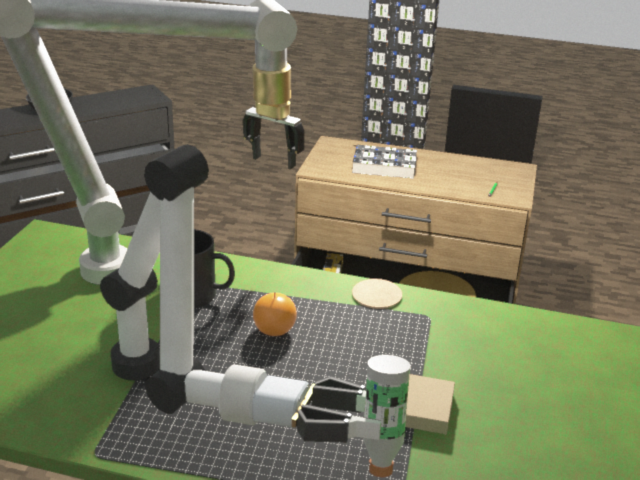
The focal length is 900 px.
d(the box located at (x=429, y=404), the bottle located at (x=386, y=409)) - 0.21 metres
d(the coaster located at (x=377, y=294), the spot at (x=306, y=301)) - 0.12 metres
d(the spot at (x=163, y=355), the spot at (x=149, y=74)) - 3.75 metres
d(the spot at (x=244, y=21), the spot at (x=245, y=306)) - 0.46 metres
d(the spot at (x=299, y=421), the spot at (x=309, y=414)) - 0.02 metres
